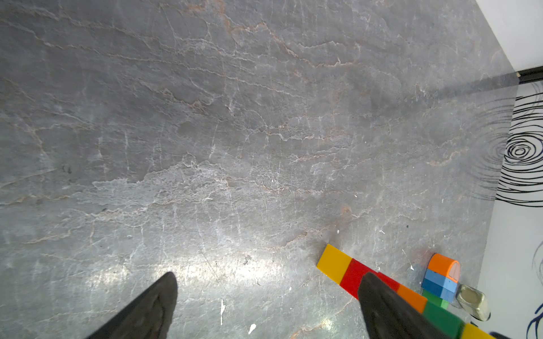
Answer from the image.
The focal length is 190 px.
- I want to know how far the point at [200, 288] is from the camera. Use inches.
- 6.9 inches
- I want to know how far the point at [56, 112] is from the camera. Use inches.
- 4.8 inches
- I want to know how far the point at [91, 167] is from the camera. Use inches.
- 5.2 inches
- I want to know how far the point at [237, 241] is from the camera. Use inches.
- 7.4 inches
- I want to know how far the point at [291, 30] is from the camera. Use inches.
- 7.6 inches
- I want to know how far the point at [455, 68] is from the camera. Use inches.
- 14.4 inches
